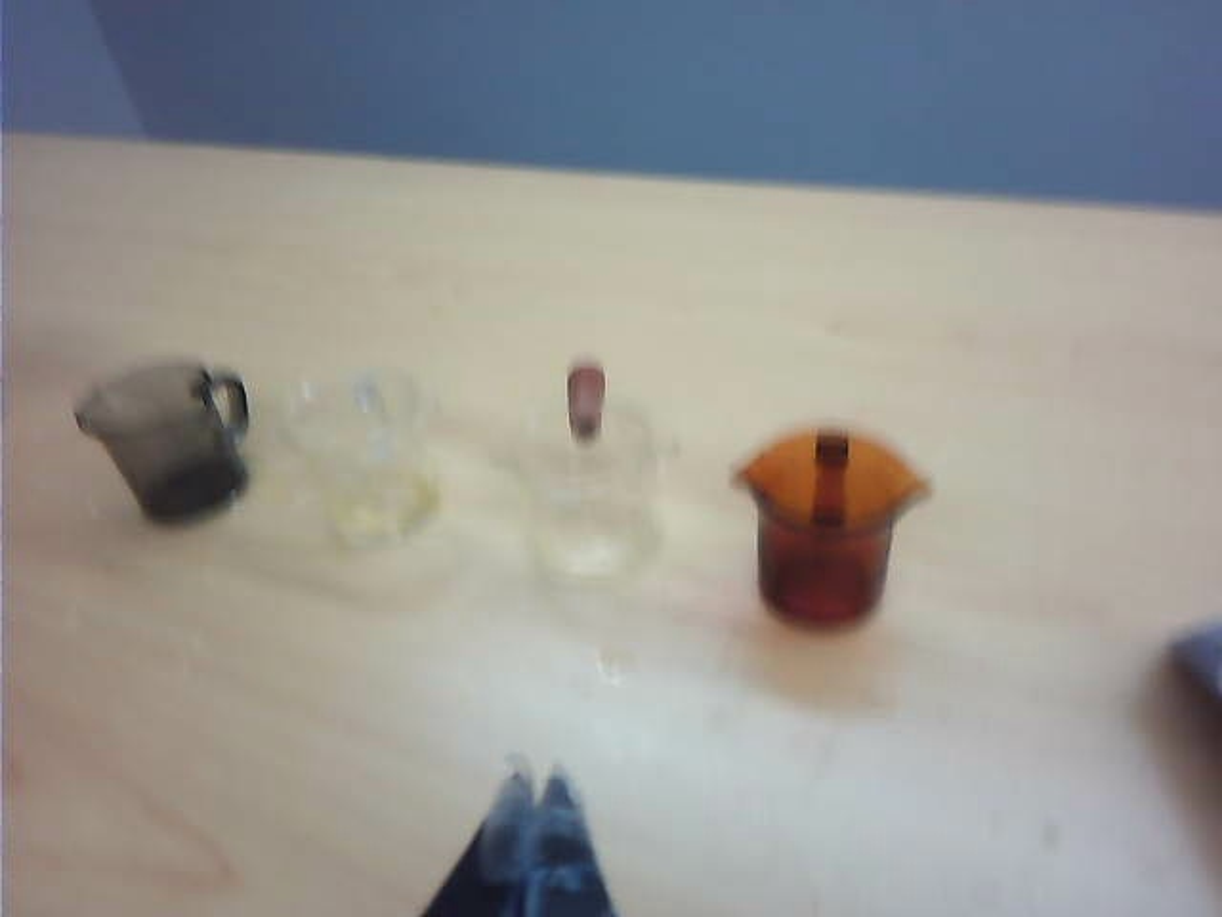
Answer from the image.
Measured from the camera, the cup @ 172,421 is 39.3 centimeters away.
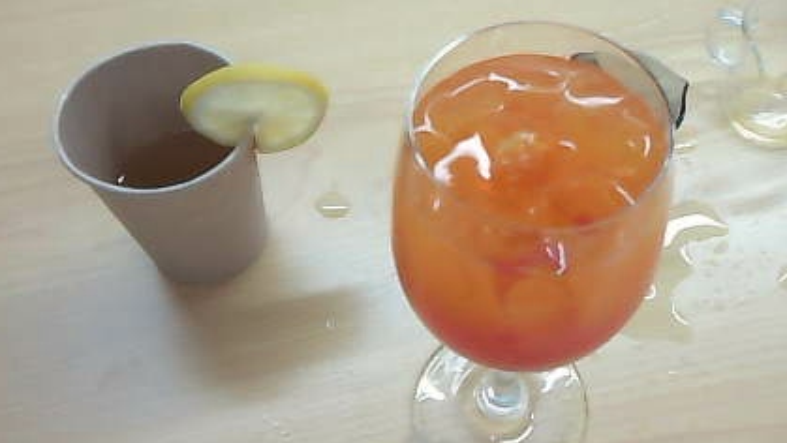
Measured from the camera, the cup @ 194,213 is 33.1 centimeters away.
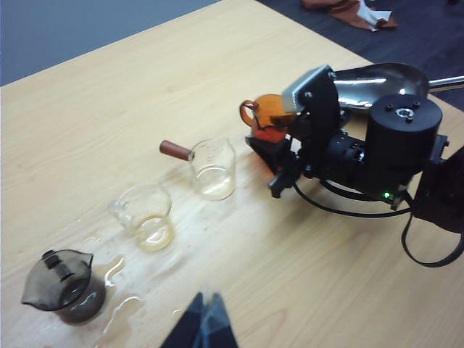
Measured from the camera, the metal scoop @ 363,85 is 55.5 centimeters away.
